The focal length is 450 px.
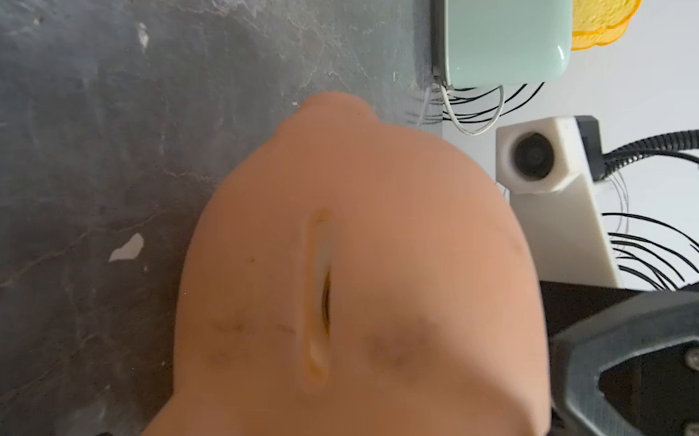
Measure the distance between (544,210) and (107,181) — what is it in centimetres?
18.5

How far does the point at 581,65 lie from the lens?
0.71 m

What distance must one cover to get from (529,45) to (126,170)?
0.54 m

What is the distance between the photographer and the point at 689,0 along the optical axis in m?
0.67

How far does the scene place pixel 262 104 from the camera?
18.0cm

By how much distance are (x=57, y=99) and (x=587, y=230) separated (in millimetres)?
207

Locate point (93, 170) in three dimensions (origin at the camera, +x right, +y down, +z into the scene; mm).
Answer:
(-63, -11, 105)

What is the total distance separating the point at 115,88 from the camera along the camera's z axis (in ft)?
0.36

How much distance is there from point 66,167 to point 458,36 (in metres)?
0.55

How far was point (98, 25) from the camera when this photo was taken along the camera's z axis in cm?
10.3

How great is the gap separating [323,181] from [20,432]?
0.263 feet

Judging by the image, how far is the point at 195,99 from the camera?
0.460ft

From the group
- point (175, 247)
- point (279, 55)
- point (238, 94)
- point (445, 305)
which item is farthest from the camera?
point (279, 55)

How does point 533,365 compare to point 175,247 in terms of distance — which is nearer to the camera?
point 533,365

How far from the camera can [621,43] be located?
27.46 inches

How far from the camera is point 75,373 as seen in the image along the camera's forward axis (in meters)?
0.11

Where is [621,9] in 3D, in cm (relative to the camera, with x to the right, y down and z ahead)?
(32.7, -23.8, 53.8)

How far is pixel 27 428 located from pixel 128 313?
0.103 feet

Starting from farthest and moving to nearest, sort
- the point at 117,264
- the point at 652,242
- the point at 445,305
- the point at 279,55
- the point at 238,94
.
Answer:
the point at 652,242, the point at 279,55, the point at 238,94, the point at 117,264, the point at 445,305

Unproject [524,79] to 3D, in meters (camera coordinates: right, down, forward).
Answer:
(0.228, -0.173, 0.586)

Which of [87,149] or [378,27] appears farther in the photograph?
[378,27]

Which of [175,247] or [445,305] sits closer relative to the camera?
[445,305]

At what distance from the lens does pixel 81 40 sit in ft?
0.32
